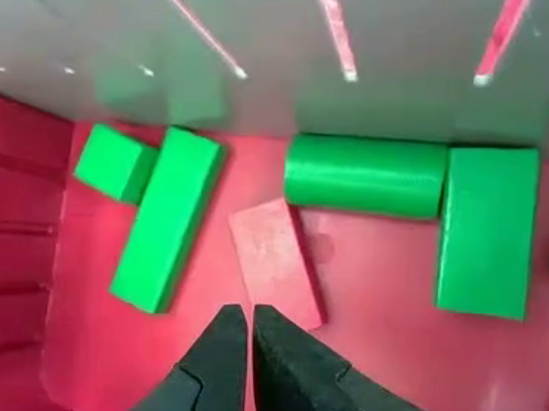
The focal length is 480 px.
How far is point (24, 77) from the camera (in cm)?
20.0
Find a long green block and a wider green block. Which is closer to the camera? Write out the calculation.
Long green block: pixel (166, 216), depth ≈ 24.6 cm
Wider green block: pixel (487, 229), depth ≈ 18.1 cm
Compare the depths: 18.1 < 24.6
Closer: wider green block
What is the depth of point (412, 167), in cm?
19.0
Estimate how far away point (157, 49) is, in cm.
14.2
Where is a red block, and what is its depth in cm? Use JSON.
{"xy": [275, 260], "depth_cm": 22.4}
